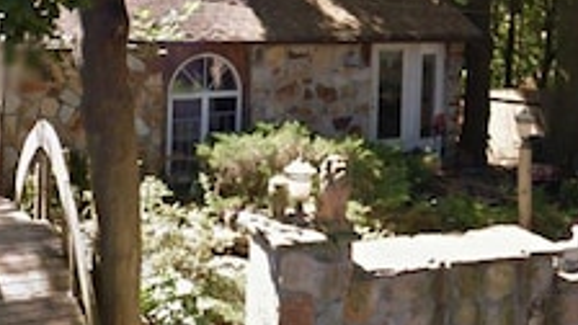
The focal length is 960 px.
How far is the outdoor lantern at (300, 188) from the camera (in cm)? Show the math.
Edges: (300, 157), (300, 213)
Physical size ≈ 37.6 cm
Size in pixels = 213 - 157 = 56 px
Depth = focal length * physical size / size in pixels = 960 * 37.6 / 56 = 644.6 cm
